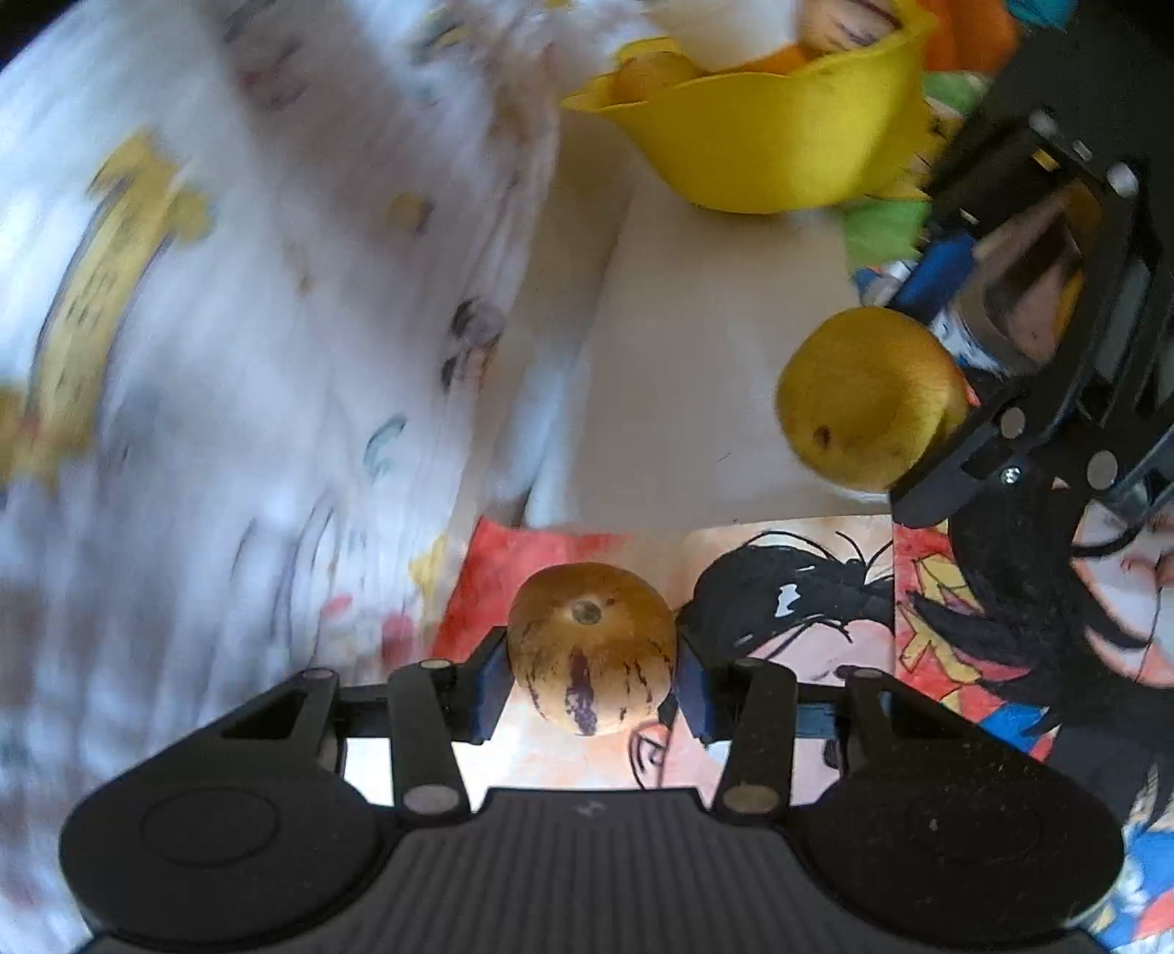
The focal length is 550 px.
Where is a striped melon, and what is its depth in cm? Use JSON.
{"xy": [593, 634], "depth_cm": 13.5}
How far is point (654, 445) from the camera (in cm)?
22.9
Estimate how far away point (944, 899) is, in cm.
3.4
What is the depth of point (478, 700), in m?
0.109
